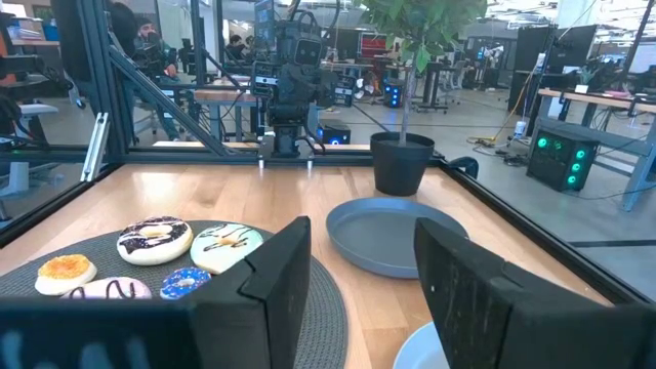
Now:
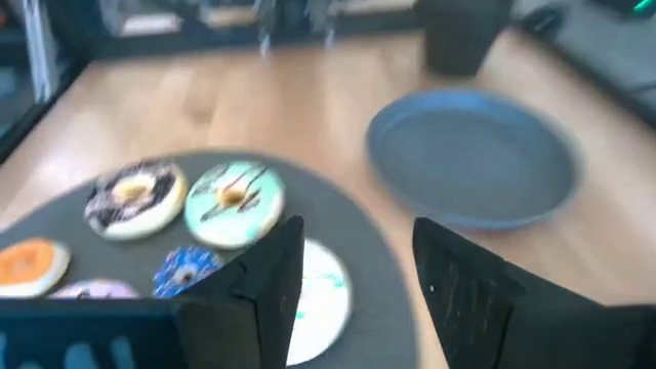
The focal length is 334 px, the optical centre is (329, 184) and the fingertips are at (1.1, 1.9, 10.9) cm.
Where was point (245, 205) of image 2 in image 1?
[236, 244]
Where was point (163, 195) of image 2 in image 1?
[177, 236]
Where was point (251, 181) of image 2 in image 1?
[242, 233]
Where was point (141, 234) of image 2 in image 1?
[156, 261]
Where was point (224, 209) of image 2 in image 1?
[221, 245]
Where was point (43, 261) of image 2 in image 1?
[81, 267]
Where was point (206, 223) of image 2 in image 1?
[206, 253]
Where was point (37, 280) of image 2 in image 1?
[73, 279]
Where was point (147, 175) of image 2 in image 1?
[166, 225]
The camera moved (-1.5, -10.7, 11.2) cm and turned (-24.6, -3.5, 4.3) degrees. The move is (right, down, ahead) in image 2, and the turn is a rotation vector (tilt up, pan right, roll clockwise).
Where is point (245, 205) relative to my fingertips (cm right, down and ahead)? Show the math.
Match in image 1: (236, 244)
Lens distortion: small
Corrected for the turn = (236, 244) rotated by (24.6, 3.5, -4.3) degrees = (256, 105)
Shift in y = 105 - 205 = -100 px
Pixels from centre = 105 - 184 = -79 px
Depth = (focal length * move down - pixels from centre * move ahead) / shift = (334 * (-10.7) - (-79) * 11.2) / (-100) = (-3573.8 - (-884.8)) / (-100) = -2689 / (-100) = 26.9 cm
Right of the camera = (x - centre x) * depth / focal length = (245 - 329) * 26.9 / 334 = -6.8 cm
Down from the camera = (y - centre y) * depth / focal length = (205 - 184) * 26.9 / 334 = 1.7 cm
Offset = (right, down, depth) - fingertips = (-6.8, 1.7, 26.9) - (1.1, 1.9, 10.9) = (-7.9, -0.2, 16.0) cm
Would closing now pinch that exact spot? no
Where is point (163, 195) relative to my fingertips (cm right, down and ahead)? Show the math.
Match in image 1: (177, 236)
Lens distortion: small
Corrected for the turn = (177, 236) rotated by (24.6, 3.5, -4.3) degrees = (197, 101)
Shift in y = 101 - 195 = -94 px
Pixels from centre = 101 - 184 = -83 px
Depth = (focal length * move down - pixels from centre * move ahead) / shift = (334 * (-10.7) - (-83) * 11.2) / (-94) = (-3573.8 - (-929.6)) / (-94) = -2644.2 / (-94) = 28.1 cm
Right of the camera = (x - centre x) * depth / focal length = (163 - 329) * 28.1 / 334 = -14.0 cm
Down from the camera = (y - centre y) * depth / focal length = (195 - 184) * 28.1 / 334 = 0.9 cm
Offset = (right, down, depth) - fingertips = (-14.0, 0.9, 28.1) - (1.1, 1.9, 10.9) = (-15.1, -1.0, 17.2) cm
Would closing now pinch that exact spot? no
